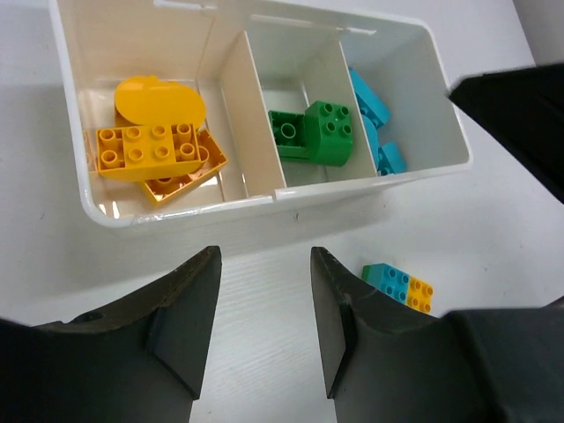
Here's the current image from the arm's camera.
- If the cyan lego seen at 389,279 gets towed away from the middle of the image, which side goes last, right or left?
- Left.
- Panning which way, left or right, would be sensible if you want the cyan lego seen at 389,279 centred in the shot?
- Right.
